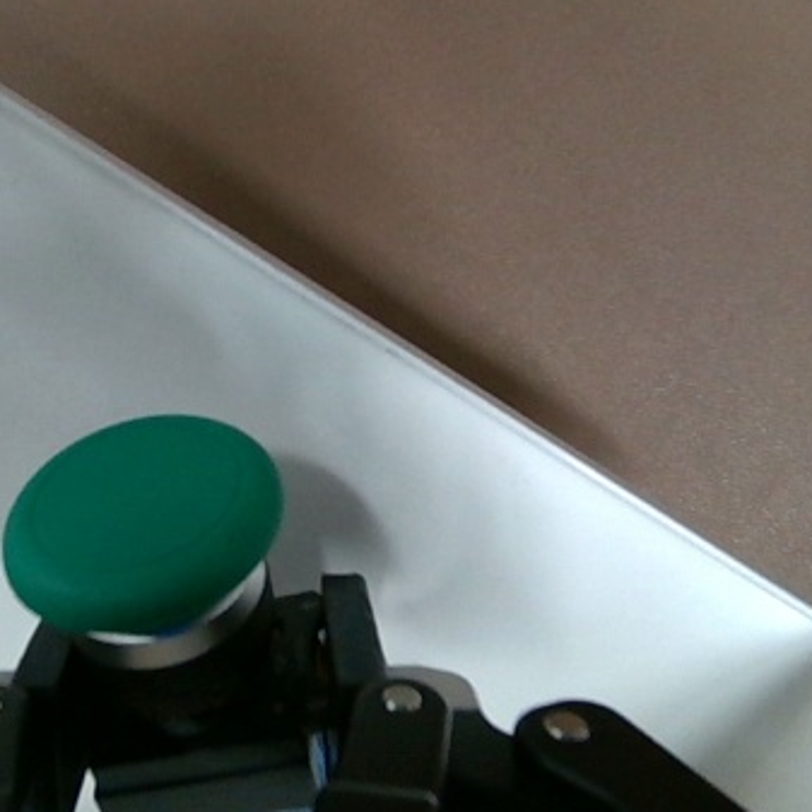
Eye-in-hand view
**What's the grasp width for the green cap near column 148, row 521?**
The green cap near column 148, row 521 is roughly 1.5 in across.

